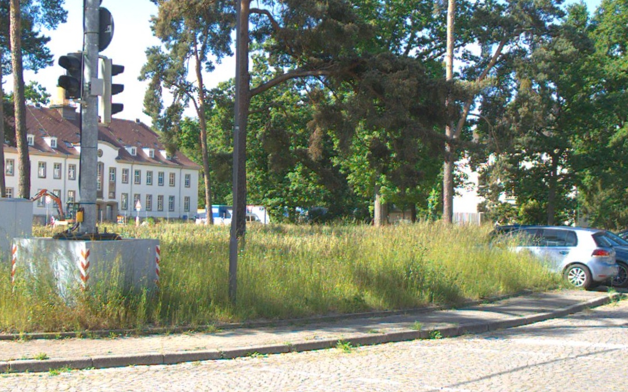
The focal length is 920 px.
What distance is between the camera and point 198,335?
11565 millimetres

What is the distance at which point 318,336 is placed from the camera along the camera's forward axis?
11727 mm

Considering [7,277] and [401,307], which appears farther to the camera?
[401,307]

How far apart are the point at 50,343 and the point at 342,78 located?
1753cm

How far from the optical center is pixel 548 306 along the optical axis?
16.8 meters

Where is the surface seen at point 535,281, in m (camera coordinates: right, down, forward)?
(4.75, 1.76, 20.12)

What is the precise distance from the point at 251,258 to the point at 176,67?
65.6 metres

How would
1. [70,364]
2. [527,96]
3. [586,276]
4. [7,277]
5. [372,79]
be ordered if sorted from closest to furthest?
[70,364] < [7,277] < [586,276] < [372,79] < [527,96]

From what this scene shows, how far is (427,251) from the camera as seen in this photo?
1673cm

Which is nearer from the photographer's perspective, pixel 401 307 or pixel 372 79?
pixel 401 307

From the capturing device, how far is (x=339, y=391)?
824 cm

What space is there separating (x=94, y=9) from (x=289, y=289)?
4802mm

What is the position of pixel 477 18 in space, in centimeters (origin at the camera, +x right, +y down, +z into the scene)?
(1251, -1298, 7168)

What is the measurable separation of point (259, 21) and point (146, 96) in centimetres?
4801

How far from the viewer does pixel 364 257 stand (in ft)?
56.5

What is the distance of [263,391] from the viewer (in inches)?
323

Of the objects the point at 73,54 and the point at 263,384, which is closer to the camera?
the point at 263,384

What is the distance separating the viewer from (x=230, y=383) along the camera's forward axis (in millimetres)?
8477

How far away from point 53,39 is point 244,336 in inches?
2143

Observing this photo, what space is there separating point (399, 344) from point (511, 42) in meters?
62.0

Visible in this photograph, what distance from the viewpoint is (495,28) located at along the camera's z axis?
233ft

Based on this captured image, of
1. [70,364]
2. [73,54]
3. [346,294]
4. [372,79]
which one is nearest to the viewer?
[70,364]

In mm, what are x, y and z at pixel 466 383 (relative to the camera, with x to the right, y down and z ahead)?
(1432, 1685, 8745)
